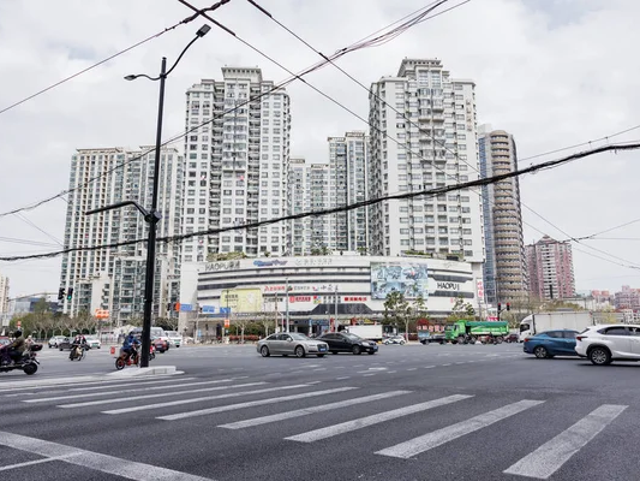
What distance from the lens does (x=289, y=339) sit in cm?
2689

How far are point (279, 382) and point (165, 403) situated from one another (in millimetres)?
4142

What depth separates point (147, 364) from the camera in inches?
629

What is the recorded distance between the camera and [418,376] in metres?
13.6

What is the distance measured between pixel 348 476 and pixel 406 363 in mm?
16867

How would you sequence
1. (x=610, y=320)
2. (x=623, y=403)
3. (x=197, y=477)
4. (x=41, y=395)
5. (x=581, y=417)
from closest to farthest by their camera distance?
(x=197, y=477) → (x=581, y=417) → (x=623, y=403) → (x=41, y=395) → (x=610, y=320)

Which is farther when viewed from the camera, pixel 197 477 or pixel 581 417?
pixel 581 417

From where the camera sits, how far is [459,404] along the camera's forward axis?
8.15 metres

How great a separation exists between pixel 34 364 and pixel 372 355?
61.4ft

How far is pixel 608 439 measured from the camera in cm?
547

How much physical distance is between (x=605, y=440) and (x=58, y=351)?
166 feet

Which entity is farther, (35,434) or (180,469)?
(35,434)

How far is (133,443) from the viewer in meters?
5.48

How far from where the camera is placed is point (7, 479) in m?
4.17

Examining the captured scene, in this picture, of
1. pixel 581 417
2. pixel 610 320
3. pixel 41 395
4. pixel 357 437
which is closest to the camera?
pixel 357 437

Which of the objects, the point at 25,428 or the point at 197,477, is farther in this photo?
the point at 25,428

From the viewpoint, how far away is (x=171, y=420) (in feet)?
22.7

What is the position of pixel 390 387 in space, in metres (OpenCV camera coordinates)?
(1.69, 3.50, 10.85)

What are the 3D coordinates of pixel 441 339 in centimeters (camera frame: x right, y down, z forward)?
(1802, 1477, 6774)

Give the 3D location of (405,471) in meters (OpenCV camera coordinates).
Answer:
(0.79, 2.15, 4.24)

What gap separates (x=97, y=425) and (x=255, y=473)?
141 inches

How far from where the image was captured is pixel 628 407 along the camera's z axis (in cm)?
771

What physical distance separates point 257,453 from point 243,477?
0.81 m
